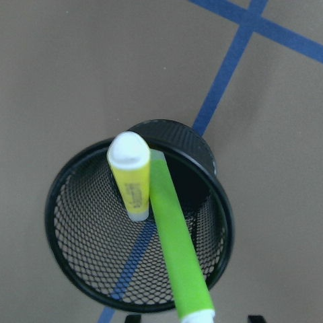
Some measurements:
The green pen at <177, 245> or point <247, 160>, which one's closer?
the green pen at <177, 245>
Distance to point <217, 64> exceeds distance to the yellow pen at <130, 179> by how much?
0.085 m
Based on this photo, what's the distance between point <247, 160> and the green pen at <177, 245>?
0.112 m
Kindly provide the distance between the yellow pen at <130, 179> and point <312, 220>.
0.168 m
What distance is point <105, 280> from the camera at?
0.171 m
